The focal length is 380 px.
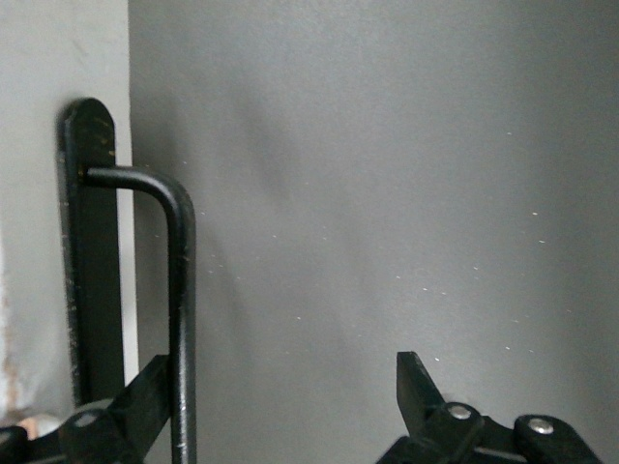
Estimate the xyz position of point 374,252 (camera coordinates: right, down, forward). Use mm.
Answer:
(47, 13, 283)

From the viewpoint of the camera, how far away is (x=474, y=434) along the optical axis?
0.316ft

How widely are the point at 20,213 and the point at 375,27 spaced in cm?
23.3

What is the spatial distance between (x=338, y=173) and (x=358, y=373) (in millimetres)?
161

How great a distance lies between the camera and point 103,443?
0.297ft

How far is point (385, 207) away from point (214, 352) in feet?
0.574

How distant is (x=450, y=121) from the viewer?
26.5 centimetres

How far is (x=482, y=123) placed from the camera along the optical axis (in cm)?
26.6

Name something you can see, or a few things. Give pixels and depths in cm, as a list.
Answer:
- black handle (178, 289): 12.9 cm

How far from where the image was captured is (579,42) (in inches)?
10.08

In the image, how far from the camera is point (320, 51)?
0.254 m

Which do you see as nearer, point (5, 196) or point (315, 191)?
point (5, 196)

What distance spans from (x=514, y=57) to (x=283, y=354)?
0.902 ft

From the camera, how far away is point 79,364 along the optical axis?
137 mm

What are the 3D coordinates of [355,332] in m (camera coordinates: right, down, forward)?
(0.034, 0.076, 0.296)

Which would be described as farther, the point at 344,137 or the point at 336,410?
the point at 336,410

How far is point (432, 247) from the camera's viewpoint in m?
0.283

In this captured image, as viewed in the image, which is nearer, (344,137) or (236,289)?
(344,137)
